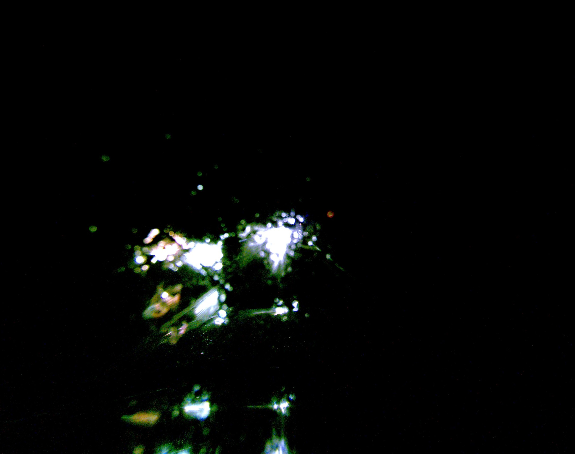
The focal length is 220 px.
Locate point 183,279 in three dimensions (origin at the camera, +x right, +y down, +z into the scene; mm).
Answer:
(-3591, 1761, 7143)

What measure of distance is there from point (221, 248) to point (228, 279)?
5.02ft

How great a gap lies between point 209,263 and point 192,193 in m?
52.1

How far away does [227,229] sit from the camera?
9.62m

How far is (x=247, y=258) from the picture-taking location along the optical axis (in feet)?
33.1

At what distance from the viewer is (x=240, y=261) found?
949 cm

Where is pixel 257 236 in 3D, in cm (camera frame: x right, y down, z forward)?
(-561, 173, 3517)

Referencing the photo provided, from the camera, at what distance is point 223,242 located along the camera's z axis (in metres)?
7.97

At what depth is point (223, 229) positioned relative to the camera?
31.1ft

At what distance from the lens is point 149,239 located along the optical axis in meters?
42.4

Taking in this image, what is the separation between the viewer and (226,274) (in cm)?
672

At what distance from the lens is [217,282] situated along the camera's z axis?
19.7ft

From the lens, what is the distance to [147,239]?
39638 millimetres

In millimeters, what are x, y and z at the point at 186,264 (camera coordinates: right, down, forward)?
(-3602, 1294, 7351)
